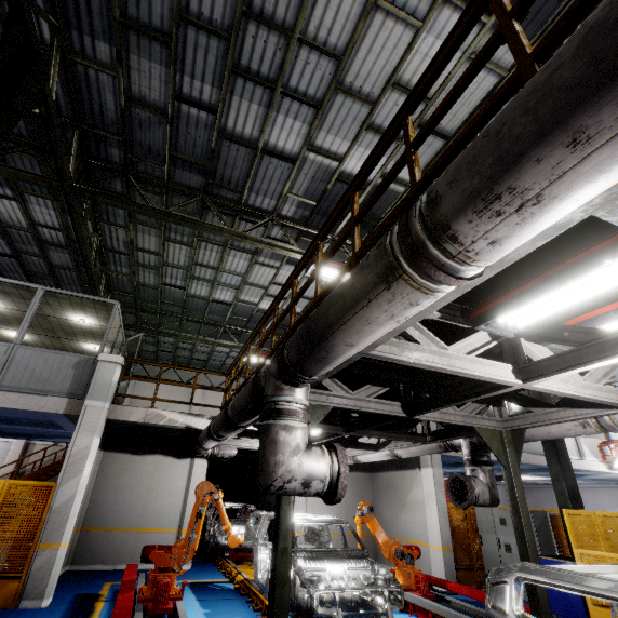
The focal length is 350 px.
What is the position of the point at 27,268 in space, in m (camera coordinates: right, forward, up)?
(-10.40, 12.57, 1.49)

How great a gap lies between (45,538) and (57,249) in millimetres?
8577

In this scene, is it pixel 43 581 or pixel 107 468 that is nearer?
pixel 43 581

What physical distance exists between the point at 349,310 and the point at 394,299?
386 mm

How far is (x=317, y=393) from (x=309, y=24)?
19.8 ft

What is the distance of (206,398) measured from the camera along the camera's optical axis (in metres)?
21.5

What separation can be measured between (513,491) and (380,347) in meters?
4.26

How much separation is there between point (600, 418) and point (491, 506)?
2.71 m

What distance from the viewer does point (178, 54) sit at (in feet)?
20.6

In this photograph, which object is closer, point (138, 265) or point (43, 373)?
point (43, 373)

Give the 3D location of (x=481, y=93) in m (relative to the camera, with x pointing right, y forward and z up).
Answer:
(3.29, 6.72, 4.12)

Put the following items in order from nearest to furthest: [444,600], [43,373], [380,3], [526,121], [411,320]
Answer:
[526,121]
[411,320]
[380,3]
[444,600]
[43,373]

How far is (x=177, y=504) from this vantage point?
1171 cm

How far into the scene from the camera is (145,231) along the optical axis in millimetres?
10552

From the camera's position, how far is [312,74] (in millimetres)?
6499

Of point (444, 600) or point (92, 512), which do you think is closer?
point (444, 600)

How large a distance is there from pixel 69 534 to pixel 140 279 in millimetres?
8209

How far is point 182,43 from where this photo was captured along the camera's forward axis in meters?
6.12

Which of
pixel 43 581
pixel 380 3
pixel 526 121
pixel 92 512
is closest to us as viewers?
pixel 526 121

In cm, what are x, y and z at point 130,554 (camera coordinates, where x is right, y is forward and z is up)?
(-561, 1065, -771)

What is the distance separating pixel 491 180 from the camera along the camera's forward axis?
4.49 ft

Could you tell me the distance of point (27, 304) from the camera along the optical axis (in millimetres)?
10597

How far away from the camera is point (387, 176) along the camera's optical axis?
3.32 metres
